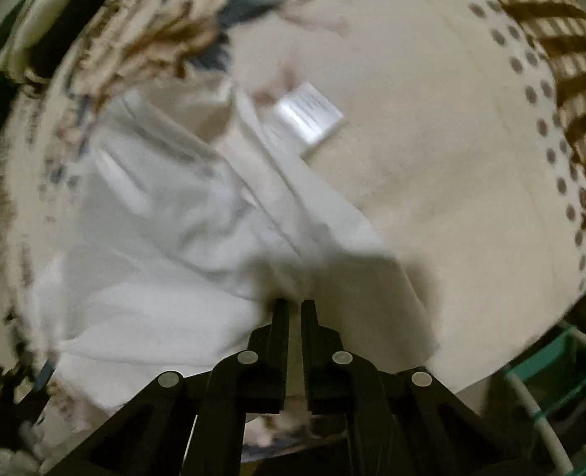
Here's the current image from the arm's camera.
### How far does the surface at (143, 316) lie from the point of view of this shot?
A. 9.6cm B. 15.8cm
B.

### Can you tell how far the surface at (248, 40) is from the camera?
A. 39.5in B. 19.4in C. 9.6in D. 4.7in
D.

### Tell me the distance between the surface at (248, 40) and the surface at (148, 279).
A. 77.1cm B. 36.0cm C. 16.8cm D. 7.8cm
C.

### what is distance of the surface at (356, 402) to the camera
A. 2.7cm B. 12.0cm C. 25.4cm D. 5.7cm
D.

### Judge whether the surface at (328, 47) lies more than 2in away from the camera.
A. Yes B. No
A.

